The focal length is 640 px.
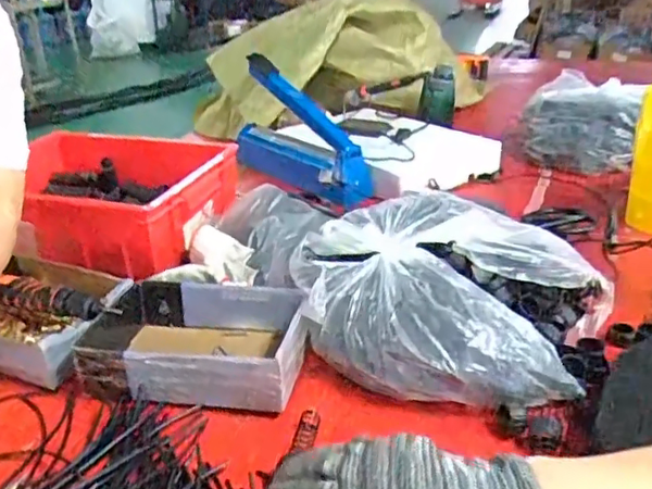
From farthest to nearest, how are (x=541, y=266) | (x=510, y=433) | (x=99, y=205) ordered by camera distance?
(x=99, y=205), (x=541, y=266), (x=510, y=433)

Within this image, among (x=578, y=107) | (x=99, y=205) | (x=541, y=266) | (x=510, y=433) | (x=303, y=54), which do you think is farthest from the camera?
(x=303, y=54)

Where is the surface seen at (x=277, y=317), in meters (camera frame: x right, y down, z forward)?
(-0.063, 0.096, 0.832)

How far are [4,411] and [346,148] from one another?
73.6 cm

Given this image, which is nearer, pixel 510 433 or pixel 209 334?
pixel 510 433

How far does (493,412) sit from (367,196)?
60.0 cm

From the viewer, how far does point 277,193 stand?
110.1 cm

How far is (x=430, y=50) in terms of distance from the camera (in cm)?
158.6

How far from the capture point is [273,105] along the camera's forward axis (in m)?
1.59

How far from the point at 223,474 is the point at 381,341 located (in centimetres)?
21.5

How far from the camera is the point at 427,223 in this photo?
849 mm

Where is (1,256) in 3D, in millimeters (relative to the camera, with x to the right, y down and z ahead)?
(-351, 13, 675)

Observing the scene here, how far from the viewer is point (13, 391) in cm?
75.3

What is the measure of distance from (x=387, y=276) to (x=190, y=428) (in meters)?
0.28

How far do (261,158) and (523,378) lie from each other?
0.84 metres

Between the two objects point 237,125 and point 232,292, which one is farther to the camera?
point 237,125

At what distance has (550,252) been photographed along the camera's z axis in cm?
82.5

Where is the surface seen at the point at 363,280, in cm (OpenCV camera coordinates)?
(4.4, 4.3, 75.7)

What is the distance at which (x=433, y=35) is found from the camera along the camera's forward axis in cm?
160.9

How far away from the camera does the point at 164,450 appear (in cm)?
65.0

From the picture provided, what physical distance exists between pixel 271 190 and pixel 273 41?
0.57 metres

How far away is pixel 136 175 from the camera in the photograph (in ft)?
3.99

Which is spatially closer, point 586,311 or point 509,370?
point 509,370
